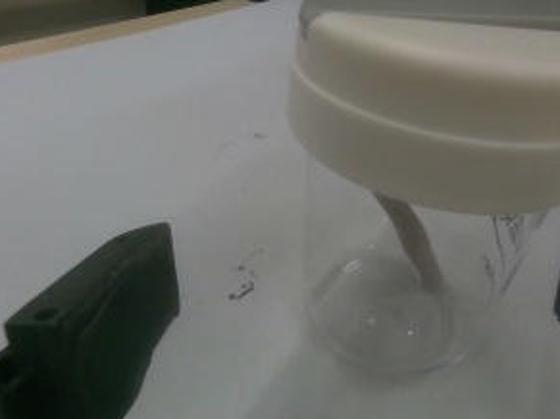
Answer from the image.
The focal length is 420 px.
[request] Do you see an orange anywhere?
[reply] No.
[request] What's the z-distance of the jar at x=453, y=164 from the camera? I need it in centimetres.
[reply] Close to 7.8 cm.
[request] Looking at this photo, what's the depth of the surface at x=512, y=110? I need it in centimetres.
[reply] Around 7.2 cm.
